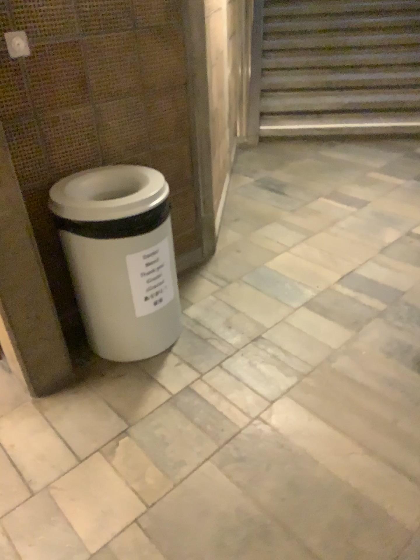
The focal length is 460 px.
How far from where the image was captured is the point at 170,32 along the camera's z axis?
2.04 m

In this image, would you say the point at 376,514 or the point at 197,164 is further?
the point at 197,164

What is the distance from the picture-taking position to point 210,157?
9.00ft

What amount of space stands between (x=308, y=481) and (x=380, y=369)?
0.61m

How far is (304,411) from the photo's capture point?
171 centimetres

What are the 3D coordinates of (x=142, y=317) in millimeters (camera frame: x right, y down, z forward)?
(-274, 177, 1872)

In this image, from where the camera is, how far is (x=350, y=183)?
354cm

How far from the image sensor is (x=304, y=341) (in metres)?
2.05

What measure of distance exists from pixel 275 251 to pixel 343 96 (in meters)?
2.70

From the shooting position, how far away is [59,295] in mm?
1975

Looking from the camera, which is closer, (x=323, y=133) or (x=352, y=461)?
(x=352, y=461)

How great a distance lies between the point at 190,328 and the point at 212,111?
1439 millimetres

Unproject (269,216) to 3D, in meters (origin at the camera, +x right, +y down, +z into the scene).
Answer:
(0.41, -0.39, 3.12)

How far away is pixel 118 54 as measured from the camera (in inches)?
74.5

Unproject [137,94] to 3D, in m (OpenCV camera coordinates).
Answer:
(-0.31, -0.79, 2.02)

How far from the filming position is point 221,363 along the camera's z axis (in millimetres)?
1960

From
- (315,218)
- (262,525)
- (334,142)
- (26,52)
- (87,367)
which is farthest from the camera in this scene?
(334,142)

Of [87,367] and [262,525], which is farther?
[87,367]

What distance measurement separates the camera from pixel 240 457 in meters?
1.56

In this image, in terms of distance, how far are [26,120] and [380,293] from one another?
1800 mm

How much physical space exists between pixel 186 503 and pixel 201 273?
1.35m

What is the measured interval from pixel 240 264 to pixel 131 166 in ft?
3.02

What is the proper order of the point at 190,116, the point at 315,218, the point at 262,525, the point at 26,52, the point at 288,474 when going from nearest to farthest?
the point at 262,525 < the point at 288,474 < the point at 26,52 < the point at 190,116 < the point at 315,218
